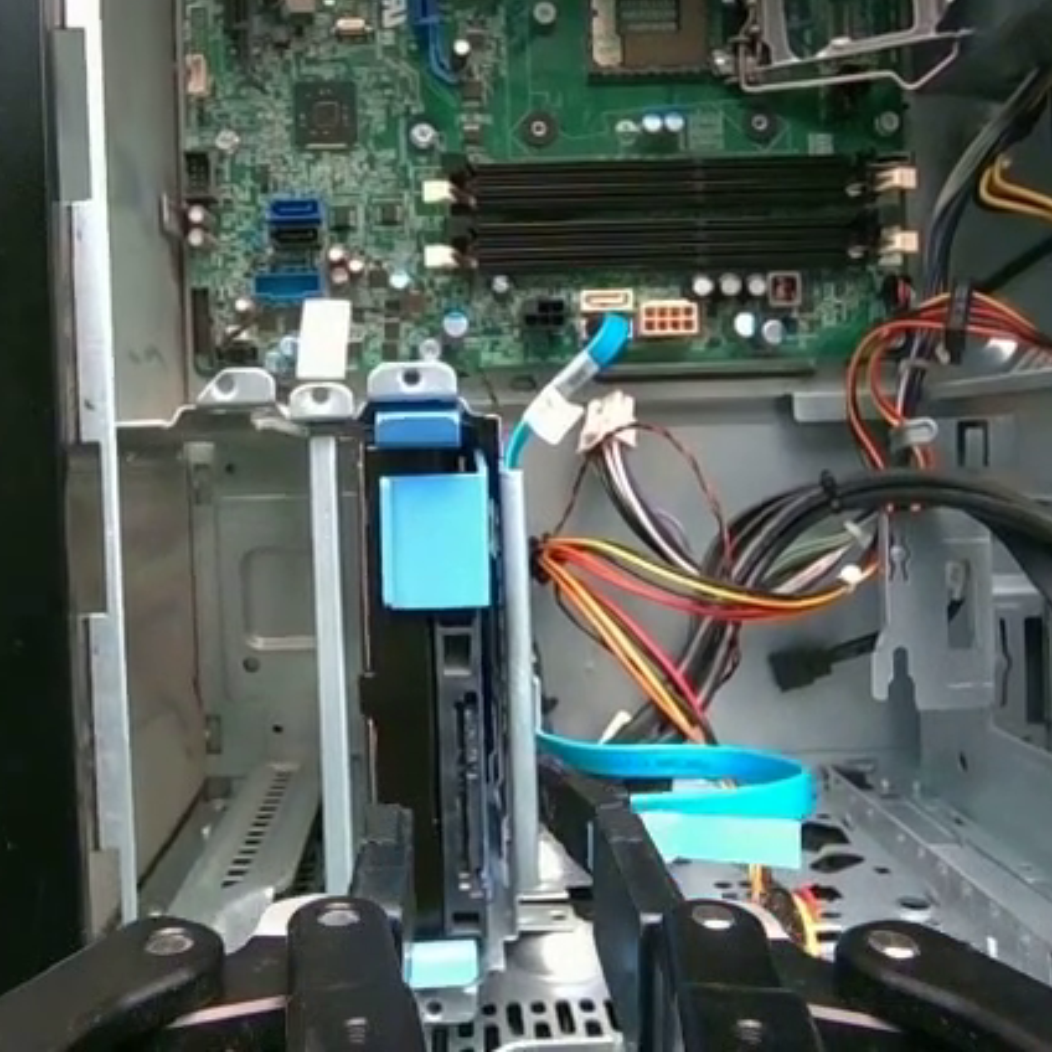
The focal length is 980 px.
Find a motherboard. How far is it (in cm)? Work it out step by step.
Position in the image: (497, 115)
Endpoints: (184, 117), (901, 117)
Span in the image = 901 - 184 = 717 px
Real span ≈ 24.0 cm
Depth = focal length * real span / span in the image = 980 * 24.0 / 717 = 32.8 cm
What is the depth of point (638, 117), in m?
0.327
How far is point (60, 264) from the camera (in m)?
0.175
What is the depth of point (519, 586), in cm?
20.0
